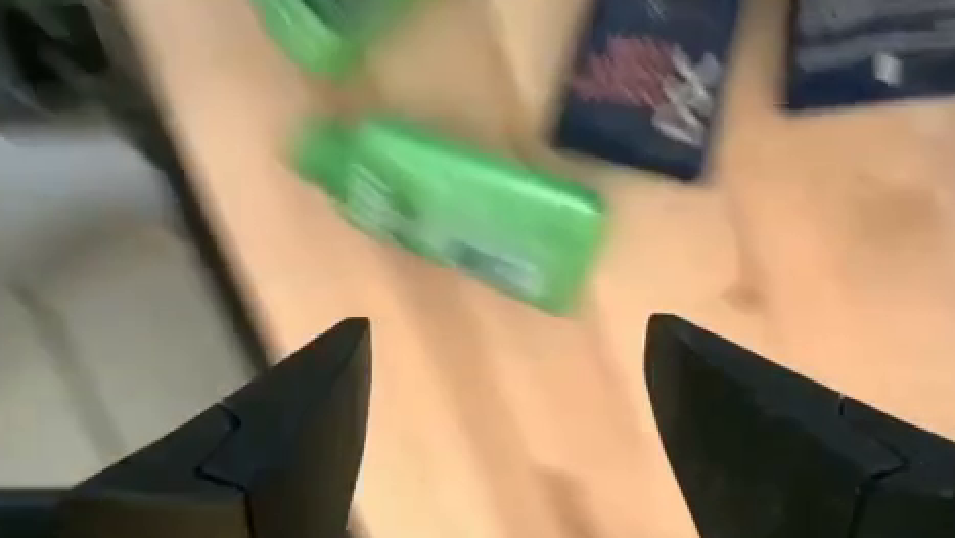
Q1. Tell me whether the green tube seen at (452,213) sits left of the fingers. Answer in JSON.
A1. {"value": true}

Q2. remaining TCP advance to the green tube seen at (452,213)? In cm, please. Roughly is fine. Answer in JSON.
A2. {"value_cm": 8}

